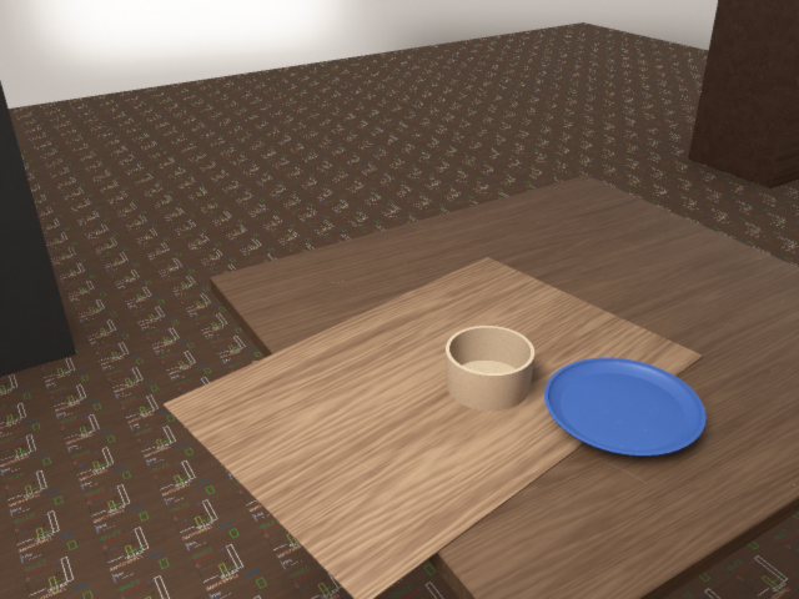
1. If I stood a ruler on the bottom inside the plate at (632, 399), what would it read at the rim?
~0.4 inches
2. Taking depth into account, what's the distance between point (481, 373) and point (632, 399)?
~7.2 inches
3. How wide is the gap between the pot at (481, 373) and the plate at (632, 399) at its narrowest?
~0.7 inches
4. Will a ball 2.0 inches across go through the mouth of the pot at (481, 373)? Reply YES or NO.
YES
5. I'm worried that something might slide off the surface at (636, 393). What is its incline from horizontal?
~0°
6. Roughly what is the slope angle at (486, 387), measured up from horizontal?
~89°
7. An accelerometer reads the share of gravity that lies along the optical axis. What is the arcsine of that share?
~31°
